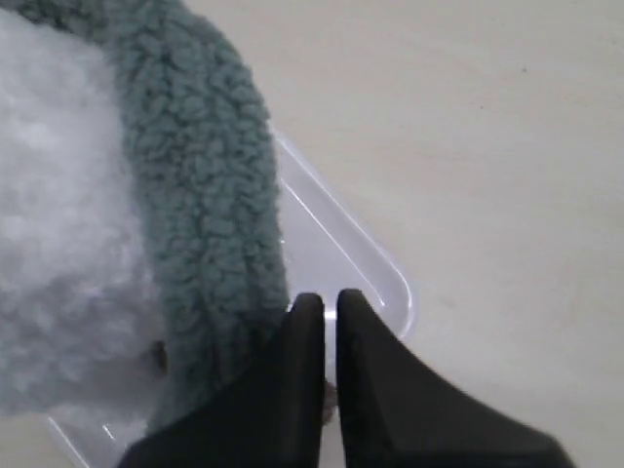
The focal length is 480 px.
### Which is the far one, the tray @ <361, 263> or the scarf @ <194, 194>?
the tray

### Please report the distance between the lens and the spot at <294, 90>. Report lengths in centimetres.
approximately 31.5 centimetres

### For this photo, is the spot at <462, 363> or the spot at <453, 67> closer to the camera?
the spot at <462, 363>

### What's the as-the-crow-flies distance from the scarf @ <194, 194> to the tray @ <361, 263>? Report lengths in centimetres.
approximately 18.4 centimetres

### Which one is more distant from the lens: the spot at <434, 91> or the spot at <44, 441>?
the spot at <434, 91>

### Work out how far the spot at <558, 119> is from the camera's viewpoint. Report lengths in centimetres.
approximately 32.7 centimetres

